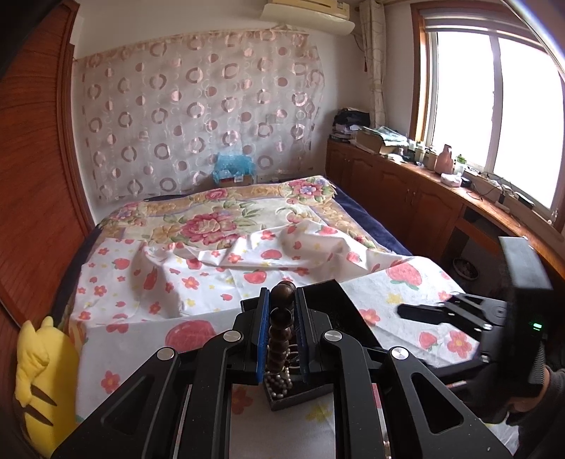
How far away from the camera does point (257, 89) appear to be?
5.176 ft

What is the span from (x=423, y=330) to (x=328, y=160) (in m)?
2.164

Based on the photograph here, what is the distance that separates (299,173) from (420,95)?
1446 mm

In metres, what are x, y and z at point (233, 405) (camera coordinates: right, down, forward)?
(-0.054, 0.185, 0.187)

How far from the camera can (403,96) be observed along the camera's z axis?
142.9cm

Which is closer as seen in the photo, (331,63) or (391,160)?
(391,160)

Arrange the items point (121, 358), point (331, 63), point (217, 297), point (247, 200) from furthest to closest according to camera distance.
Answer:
point (331, 63) > point (247, 200) > point (217, 297) > point (121, 358)

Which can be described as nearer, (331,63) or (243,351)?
(243,351)

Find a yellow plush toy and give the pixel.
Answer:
(39, 381)

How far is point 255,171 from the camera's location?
6.514ft

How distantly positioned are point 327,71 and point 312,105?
43.0cm

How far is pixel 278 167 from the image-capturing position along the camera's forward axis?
2.046 m

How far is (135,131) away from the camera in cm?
137.5

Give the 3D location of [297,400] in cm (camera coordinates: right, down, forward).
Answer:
(1.5, 15.9, 17.2)

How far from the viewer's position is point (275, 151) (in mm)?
1955

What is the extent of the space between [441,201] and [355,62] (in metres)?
1.736

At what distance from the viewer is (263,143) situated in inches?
74.44

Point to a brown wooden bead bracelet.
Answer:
[279, 339]

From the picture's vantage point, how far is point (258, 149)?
1.912 m
